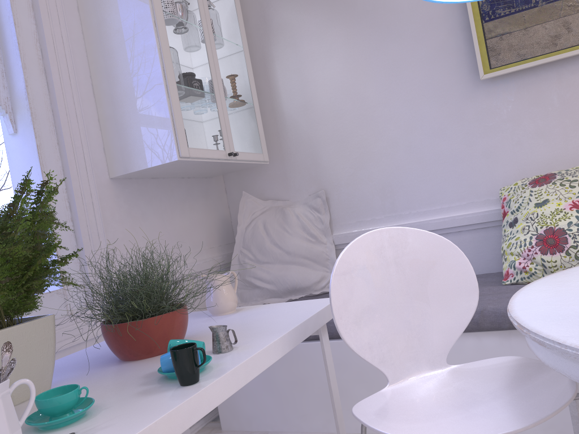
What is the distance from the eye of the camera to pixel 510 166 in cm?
241

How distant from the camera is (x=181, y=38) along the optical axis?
2.22 meters

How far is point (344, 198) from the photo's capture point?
2775mm

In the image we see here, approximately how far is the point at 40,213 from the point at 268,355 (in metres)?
0.64

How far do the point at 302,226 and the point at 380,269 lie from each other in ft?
4.70

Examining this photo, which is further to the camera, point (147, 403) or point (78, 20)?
point (78, 20)

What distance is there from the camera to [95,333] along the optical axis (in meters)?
2.01

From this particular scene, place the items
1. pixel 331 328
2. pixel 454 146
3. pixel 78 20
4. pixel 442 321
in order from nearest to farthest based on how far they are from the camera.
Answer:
1. pixel 442 321
2. pixel 331 328
3. pixel 78 20
4. pixel 454 146

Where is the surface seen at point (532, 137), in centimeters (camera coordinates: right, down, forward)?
(114, -38, 236)

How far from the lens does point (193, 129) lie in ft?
7.20

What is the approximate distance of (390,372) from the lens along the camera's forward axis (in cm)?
130

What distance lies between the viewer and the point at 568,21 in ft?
7.26

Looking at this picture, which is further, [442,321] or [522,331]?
[442,321]

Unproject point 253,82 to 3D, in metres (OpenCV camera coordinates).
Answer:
(-0.20, -0.75, 2.78)

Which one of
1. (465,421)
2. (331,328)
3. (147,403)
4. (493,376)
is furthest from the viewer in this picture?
(331,328)

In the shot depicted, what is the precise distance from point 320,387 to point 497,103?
1565 mm

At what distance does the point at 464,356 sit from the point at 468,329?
0.11 meters

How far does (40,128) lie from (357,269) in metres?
1.44

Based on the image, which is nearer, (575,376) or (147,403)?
(575,376)

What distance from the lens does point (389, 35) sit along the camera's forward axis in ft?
8.55

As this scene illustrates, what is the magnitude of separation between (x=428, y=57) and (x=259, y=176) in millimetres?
1141

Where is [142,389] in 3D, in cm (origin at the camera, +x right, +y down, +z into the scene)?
(-31, 36, 105)

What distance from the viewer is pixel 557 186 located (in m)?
2.07
